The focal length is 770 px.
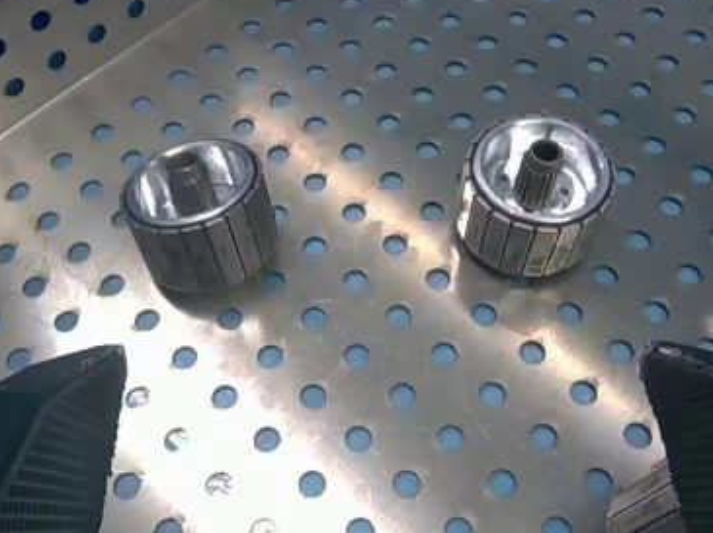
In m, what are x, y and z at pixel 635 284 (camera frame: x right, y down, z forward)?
(0.076, 0.005, 0.218)

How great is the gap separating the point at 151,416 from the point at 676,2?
21.8 cm

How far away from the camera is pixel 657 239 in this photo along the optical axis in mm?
225

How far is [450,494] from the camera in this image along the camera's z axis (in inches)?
7.39

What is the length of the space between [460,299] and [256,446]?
68 millimetres

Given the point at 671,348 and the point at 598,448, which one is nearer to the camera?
the point at 671,348

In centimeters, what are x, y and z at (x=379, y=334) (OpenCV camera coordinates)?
(0.6, 1.8, 20.9)

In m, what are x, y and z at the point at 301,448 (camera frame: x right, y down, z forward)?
(-0.014, 0.046, 0.193)

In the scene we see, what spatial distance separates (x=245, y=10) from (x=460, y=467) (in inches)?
6.77

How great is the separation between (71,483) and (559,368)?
0.150 meters

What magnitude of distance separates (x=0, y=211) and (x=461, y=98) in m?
0.147

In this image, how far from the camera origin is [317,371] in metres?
0.203

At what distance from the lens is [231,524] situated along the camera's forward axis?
0.183 m

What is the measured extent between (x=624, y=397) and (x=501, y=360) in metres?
0.032

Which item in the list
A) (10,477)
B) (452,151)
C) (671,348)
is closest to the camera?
(10,477)

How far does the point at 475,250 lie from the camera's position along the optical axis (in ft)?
0.706

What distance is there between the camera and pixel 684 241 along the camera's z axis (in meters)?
0.224

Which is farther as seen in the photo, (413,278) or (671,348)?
(413,278)

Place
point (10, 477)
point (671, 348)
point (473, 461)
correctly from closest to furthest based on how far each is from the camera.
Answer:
point (10, 477), point (671, 348), point (473, 461)

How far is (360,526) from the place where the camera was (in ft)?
0.602

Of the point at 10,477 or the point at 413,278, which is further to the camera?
the point at 413,278

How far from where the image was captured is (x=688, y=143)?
241 millimetres

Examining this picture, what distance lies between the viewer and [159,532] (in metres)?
0.182
